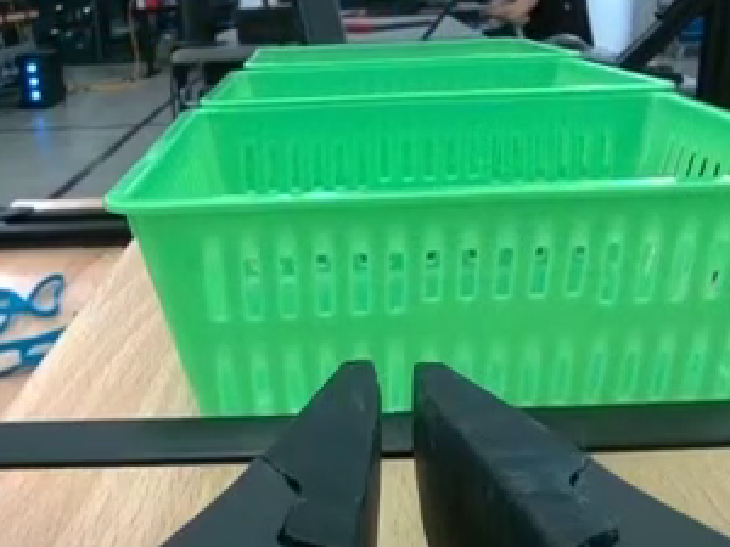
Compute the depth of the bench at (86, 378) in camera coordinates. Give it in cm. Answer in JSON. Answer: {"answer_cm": 32.0}
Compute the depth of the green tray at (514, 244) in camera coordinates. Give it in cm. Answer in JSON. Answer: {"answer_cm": 22.7}
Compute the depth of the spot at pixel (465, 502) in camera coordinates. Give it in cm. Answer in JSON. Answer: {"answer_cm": 8.1}
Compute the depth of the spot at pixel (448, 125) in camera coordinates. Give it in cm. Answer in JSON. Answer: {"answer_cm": 35.8}
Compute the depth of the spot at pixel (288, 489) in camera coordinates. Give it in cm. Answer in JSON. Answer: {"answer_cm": 6.9}
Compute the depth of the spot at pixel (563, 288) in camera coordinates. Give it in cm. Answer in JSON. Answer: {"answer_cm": 22.9}
